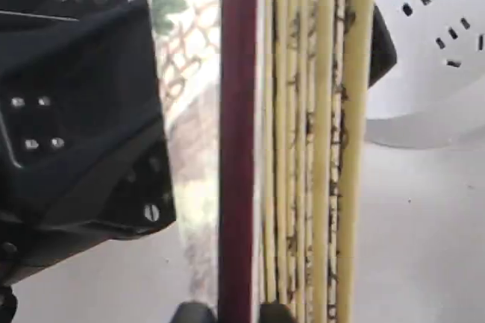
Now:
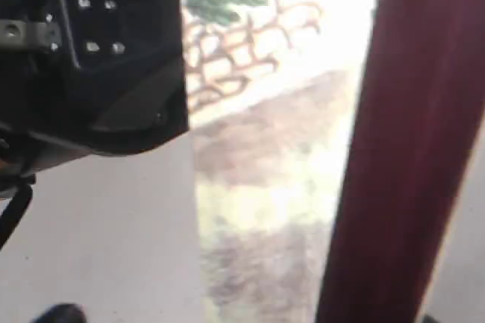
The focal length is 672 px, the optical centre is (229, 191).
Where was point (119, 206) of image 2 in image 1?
[84, 267]
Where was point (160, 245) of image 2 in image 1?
[124, 304]
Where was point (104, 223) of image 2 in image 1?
[71, 285]
